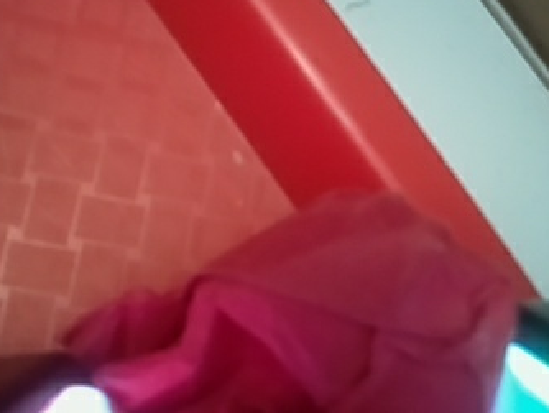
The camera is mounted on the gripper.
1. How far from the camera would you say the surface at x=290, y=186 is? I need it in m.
0.083 meters
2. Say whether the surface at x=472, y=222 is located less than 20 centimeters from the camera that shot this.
yes
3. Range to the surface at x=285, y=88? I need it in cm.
7.4 centimeters
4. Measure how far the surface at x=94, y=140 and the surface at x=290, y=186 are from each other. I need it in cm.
3.0 centimeters
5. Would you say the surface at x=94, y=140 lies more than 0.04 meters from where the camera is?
yes
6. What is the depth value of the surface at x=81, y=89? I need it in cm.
8.1 centimeters
